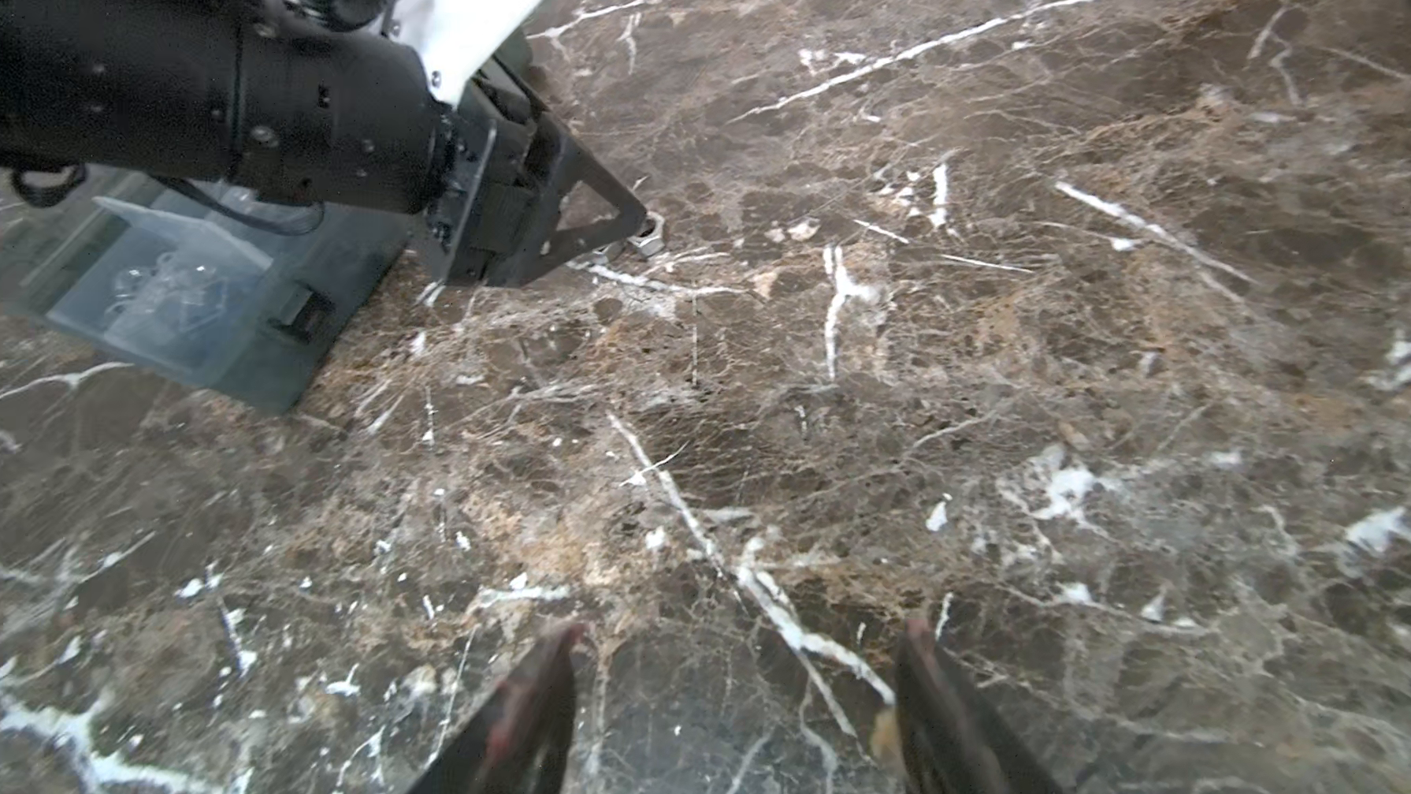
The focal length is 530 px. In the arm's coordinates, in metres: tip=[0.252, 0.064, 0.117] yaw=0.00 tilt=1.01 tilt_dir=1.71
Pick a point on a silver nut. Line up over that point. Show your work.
Silver nut: at (647, 243)
Going straight down, the gripper lands at: (801, 674)
Gap right in the picture ≈ -0.072 m
Gap up in the picture ≈ 0.194 m
Picture right, in the arm's axes = (cos(yaw), sin(yaw)) = (cos(0.00), sin(0.00)) = (1.000, 0.000)
Picture up, in the arm's axes = (-sin(yaw), cos(yaw)) = (0.000, 1.000)
Move = gap right × picture right + gap up × picture up = -0.072 × (1.000, 0.000) + 0.194 × (0.000, 1.000) = (-0.072, 0.194) m
Target = tip + move = (0.252, 0.064) + (-0.072, 0.194) = (0.180, 0.258) m
Length of the move = √((-0.072)² + 0.194²) = 0.207 m
Lined up before moving (within 0.02 m)? 0.207 ≥ 0.02, so no
